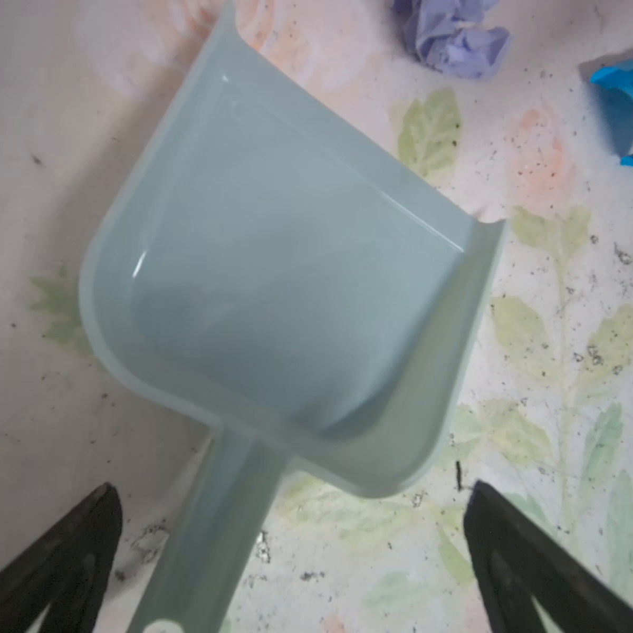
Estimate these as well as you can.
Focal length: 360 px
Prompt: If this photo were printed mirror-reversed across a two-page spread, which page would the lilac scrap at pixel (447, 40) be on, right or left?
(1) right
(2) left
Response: 2

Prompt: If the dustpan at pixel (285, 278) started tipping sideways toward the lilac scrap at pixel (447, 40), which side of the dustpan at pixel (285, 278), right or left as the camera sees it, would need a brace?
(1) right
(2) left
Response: 1

